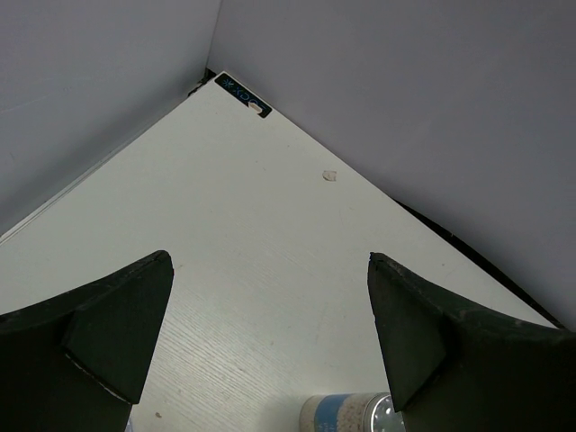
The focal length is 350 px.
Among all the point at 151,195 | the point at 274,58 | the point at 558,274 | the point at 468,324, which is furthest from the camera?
the point at 558,274

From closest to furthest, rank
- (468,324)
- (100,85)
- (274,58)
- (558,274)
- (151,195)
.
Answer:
(468,324) → (100,85) → (151,195) → (274,58) → (558,274)

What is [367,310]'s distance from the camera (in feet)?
1.736

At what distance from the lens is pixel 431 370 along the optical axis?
0.086 m

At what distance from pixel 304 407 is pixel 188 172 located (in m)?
0.351

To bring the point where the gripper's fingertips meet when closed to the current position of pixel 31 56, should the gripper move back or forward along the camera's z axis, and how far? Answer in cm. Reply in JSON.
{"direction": "forward", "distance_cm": 16.7}

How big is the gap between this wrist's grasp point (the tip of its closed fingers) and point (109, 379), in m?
0.073

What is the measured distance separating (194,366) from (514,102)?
538 mm

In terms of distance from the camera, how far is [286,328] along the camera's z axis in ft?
1.537

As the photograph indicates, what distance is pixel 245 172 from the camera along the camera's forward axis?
1.826 feet

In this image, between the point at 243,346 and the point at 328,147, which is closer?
the point at 243,346

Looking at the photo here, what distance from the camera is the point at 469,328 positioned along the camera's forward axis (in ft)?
0.230

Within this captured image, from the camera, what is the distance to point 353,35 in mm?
505

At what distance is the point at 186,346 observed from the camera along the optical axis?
41.2 cm

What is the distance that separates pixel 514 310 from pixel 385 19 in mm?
559

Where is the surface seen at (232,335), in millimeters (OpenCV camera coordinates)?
(-60, 144, 438)

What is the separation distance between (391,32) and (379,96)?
96mm

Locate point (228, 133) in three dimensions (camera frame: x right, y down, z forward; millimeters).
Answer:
(-87, -140, 578)

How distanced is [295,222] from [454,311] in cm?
46.8

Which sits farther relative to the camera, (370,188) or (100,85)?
(370,188)

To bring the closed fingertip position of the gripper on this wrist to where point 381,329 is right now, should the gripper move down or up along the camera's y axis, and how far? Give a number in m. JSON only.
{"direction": "down", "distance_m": 0.024}

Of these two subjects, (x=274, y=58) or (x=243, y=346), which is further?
(x=274, y=58)

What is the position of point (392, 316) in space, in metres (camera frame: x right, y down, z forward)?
(0.037, 0.032, 0.116)

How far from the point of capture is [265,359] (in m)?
0.440

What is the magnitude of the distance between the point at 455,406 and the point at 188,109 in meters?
0.571

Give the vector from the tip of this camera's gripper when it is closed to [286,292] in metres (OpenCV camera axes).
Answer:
(0.013, 0.085, 0.342)

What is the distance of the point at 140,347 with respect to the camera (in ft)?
0.385
